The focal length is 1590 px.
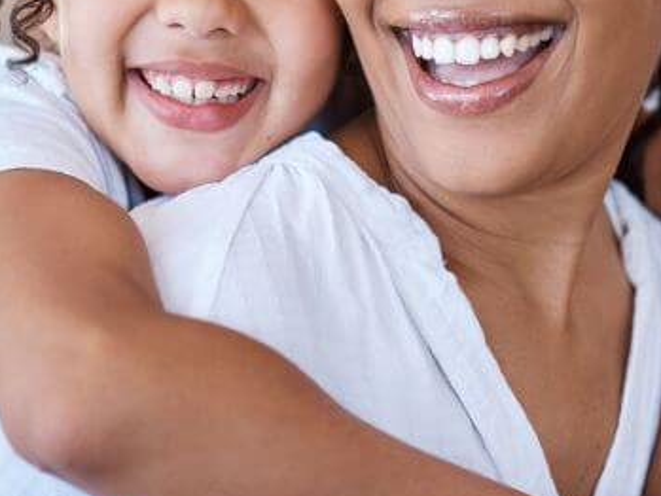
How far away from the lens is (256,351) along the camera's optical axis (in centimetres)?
83

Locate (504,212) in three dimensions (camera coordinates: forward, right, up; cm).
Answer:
(106, 12, 2)

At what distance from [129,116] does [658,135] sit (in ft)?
1.76

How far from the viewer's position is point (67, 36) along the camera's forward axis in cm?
123

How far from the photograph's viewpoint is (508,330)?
104cm

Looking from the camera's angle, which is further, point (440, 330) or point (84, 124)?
point (84, 124)

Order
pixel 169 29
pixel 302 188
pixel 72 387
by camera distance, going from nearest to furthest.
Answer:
1. pixel 72 387
2. pixel 302 188
3. pixel 169 29

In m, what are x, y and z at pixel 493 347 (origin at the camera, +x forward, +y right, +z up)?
(1.02, 0.10, -0.06)

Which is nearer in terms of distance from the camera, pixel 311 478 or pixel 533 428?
pixel 311 478

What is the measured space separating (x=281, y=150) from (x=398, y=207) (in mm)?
89

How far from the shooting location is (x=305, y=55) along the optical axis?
1165 millimetres

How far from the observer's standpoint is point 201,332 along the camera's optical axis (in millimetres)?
822

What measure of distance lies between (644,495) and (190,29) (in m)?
0.46

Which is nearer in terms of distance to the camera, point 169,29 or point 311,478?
point 311,478

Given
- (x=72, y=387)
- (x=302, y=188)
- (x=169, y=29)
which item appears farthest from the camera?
(x=169, y=29)

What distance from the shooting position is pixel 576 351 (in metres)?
1.09

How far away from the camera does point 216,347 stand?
2.68ft

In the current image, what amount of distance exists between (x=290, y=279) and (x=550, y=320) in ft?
0.79

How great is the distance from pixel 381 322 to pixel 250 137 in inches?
11.7

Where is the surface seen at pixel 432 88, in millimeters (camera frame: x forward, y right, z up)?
(979, 63, 99)

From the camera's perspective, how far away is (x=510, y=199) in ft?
3.49

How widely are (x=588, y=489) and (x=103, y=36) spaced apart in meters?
0.49

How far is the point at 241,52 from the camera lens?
116cm
